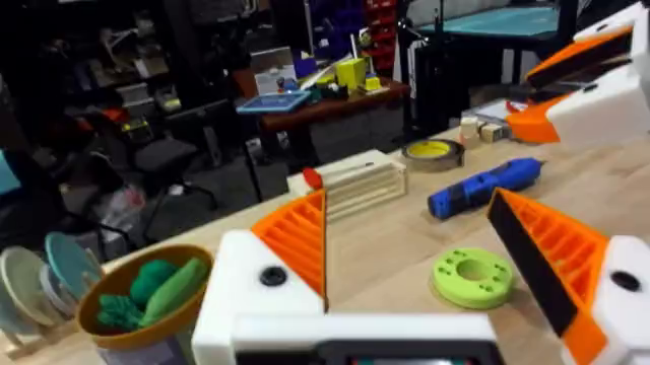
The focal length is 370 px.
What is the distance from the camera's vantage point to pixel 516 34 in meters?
1.715

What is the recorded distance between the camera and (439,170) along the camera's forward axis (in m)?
0.695

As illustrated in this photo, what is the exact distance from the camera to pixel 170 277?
1.343 ft

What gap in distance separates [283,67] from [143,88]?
226.0 cm

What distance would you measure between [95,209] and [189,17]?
1.952m

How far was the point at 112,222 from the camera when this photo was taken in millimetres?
2579

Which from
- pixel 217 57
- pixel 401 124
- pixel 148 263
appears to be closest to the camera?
pixel 148 263

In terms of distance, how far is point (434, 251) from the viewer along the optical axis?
504mm

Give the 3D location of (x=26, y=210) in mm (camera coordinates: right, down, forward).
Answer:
(-1323, 109, 1656)

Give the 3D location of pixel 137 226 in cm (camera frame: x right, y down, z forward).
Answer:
(-128.3, 28.1, 257.1)

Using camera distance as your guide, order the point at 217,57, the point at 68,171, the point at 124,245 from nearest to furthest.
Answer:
the point at 124,245 → the point at 68,171 → the point at 217,57

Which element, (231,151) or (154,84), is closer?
(231,151)

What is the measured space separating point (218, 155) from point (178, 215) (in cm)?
83.4

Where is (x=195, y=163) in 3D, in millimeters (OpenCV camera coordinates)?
(-1188, -211, 3471)

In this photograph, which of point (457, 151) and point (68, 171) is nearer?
point (457, 151)

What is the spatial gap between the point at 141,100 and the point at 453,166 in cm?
365.7

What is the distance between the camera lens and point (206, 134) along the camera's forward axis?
320.9cm

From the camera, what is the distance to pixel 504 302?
40.8 cm

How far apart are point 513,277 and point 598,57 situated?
0.238m

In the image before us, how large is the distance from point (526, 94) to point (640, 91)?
0.700 meters

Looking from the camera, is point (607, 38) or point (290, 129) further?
point (290, 129)

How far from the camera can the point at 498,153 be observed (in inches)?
28.37

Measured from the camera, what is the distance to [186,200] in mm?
2815
